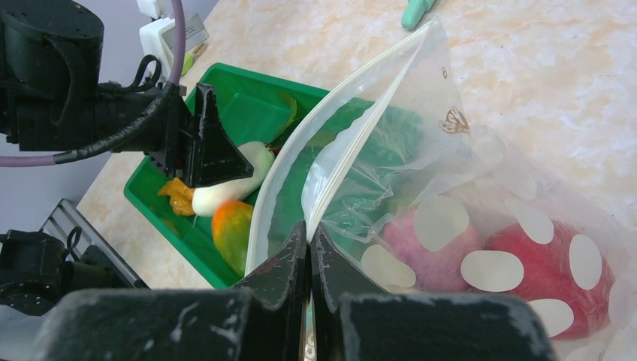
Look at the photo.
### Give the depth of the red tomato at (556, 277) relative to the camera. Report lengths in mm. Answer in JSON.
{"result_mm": 227}

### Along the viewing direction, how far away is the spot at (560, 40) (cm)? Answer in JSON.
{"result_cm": 33}

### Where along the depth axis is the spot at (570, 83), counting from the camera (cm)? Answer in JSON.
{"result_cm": 31}

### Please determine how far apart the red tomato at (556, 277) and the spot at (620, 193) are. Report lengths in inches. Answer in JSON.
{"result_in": 4}

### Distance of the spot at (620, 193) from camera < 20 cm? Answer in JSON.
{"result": false}

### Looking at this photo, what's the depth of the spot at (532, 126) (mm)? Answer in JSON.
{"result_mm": 311}

